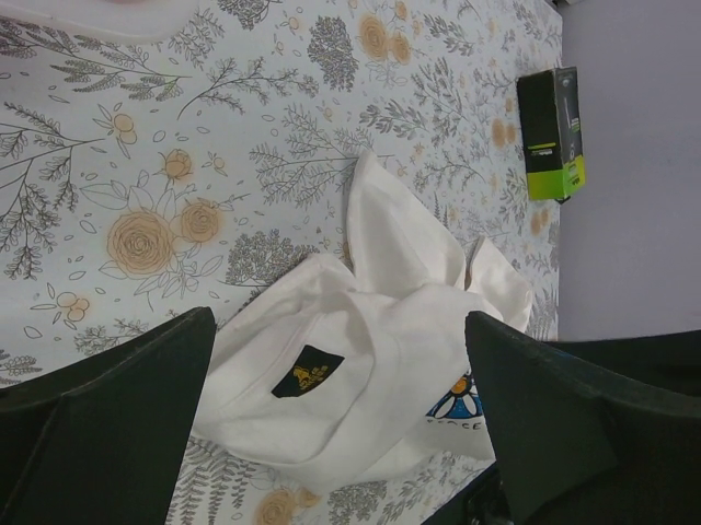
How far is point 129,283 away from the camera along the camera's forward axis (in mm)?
258

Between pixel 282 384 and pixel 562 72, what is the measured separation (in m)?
0.602

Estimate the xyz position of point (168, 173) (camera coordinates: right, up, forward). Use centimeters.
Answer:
(-11.0, 5.9, 27.2)

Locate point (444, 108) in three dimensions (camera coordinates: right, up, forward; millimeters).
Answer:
(117, 181, 490)

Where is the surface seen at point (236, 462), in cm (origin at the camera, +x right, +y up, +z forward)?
(-7.8, -14.4, 31.5)

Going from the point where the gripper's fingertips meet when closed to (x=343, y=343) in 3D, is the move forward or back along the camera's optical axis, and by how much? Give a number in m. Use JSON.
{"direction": "forward", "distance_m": 0.153}

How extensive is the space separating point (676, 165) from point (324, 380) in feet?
2.338

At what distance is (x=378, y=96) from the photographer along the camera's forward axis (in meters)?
0.410

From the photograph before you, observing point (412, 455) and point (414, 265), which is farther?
point (412, 455)

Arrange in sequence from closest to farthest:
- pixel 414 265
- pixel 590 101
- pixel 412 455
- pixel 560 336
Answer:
pixel 414 265 → pixel 412 455 → pixel 590 101 → pixel 560 336

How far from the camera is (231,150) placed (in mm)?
302

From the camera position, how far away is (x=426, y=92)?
0.464 m

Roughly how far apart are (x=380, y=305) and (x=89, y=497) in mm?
286

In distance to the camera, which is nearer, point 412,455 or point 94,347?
point 94,347

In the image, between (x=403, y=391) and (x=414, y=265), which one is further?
(x=414, y=265)

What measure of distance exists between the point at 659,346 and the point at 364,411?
17.8 cm

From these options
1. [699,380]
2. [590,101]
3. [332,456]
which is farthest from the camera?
[590,101]

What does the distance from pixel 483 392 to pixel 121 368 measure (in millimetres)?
100

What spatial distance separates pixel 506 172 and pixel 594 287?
324mm

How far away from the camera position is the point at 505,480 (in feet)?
0.370

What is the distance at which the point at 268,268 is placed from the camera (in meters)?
0.329

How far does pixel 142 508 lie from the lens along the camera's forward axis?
0.098 meters

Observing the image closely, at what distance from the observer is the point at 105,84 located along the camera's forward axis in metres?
0.244

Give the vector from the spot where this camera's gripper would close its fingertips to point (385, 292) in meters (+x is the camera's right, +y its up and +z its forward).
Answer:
(0.041, -0.006, 0.249)

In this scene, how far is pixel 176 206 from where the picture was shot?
27.7 centimetres

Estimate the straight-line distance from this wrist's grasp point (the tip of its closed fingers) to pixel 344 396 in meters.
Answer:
0.156

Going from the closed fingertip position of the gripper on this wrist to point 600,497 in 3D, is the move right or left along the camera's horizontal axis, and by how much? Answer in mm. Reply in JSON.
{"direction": "right", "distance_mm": 46}
